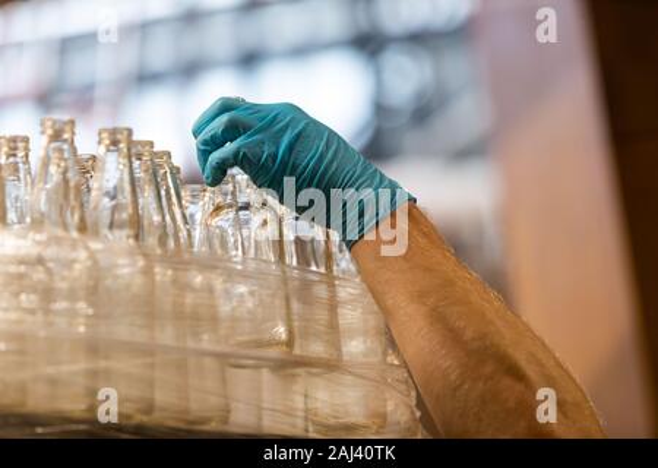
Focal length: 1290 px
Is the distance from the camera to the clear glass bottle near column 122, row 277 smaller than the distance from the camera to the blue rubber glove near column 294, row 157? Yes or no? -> Yes.
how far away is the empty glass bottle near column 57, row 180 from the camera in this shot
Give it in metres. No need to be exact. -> About 1.00 metres.
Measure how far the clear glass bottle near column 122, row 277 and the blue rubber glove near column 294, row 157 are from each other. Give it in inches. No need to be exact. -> About 9 inches.
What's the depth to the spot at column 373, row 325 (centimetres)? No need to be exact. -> About 110 centimetres.
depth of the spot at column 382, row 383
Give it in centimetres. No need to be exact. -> About 105 centimetres.
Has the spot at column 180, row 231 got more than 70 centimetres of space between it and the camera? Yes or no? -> Yes.
